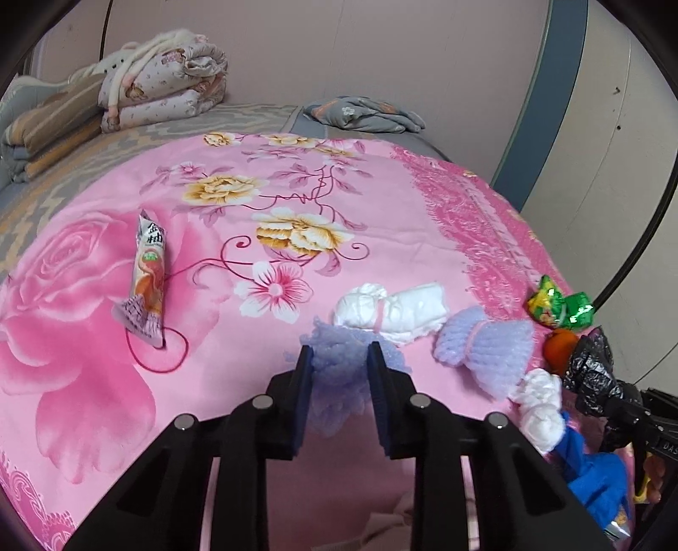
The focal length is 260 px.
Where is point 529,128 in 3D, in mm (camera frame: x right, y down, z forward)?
(1155, -971, 1032)

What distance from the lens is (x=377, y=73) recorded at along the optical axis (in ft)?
3.51

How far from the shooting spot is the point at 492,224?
38.4 centimetres

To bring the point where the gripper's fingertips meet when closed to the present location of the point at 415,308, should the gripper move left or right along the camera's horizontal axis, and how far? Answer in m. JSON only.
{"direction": "right", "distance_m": 0.054}

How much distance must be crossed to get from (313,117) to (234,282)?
1.00 metres

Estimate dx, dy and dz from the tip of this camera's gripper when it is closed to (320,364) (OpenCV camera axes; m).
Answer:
(-0.009, 0.004, 0.000)

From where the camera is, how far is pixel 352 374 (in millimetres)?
129

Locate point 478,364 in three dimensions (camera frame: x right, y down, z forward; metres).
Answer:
(0.096, 0.052, 0.156)

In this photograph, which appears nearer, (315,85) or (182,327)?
(182,327)

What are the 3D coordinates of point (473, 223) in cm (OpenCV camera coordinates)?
(21.1, -10.2, 36.2)

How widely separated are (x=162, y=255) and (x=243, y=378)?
0.404ft

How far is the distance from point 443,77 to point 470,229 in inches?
54.04

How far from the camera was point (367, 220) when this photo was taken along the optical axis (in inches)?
11.83

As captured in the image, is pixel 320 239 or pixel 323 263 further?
pixel 320 239

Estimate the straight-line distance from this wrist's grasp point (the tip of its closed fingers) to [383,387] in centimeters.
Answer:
4.6

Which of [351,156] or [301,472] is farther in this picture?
[351,156]

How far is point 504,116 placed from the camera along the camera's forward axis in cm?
112.5

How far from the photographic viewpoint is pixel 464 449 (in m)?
0.06

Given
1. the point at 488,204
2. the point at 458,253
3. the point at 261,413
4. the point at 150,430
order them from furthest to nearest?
the point at 488,204 → the point at 458,253 → the point at 150,430 → the point at 261,413

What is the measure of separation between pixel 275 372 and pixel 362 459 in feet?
0.26

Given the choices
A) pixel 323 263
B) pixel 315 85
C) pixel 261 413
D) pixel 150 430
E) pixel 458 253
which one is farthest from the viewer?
pixel 315 85

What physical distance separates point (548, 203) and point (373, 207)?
127.4cm

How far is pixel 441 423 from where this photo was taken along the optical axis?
6.4 centimetres

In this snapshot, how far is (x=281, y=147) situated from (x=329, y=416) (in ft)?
1.62

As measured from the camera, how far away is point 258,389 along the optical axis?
0.15m

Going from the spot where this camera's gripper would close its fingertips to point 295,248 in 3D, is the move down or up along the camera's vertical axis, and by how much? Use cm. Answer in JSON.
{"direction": "up", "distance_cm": 7.2}

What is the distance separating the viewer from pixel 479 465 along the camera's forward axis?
2.19 inches
